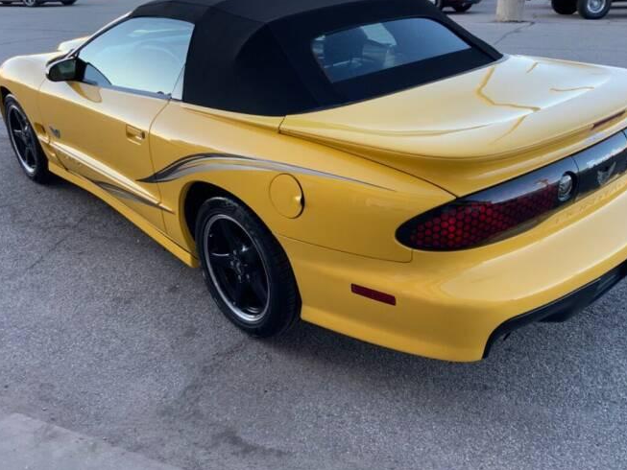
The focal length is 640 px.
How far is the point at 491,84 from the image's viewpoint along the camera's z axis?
2794 millimetres

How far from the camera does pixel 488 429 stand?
241 centimetres

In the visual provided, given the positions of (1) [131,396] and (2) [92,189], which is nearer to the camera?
(1) [131,396]

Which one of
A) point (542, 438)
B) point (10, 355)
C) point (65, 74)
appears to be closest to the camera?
point (542, 438)

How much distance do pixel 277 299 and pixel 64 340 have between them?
1106mm

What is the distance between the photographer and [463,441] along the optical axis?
7.74 feet

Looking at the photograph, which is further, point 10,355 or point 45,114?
point 45,114

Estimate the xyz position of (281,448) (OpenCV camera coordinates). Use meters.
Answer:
(-0.12, 0.78, 2.35)

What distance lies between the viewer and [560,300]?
2261 mm

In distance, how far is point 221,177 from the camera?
273 centimetres

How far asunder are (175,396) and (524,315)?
1431 millimetres

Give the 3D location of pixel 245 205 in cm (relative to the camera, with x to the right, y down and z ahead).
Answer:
(-29, -13, 271)

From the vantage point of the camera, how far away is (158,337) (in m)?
3.06

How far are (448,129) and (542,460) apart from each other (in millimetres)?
1207

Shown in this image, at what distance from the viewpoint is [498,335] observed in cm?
221

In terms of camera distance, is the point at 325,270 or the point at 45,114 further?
the point at 45,114

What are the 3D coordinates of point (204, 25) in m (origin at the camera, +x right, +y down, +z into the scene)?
(-0.53, -1.02, 3.07)

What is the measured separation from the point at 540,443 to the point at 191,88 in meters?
2.13

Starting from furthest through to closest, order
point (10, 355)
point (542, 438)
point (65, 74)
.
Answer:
point (65, 74), point (10, 355), point (542, 438)

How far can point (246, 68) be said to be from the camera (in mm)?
2759

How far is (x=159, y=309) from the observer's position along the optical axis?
10.8 ft

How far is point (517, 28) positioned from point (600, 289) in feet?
40.4

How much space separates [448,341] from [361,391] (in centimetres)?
56
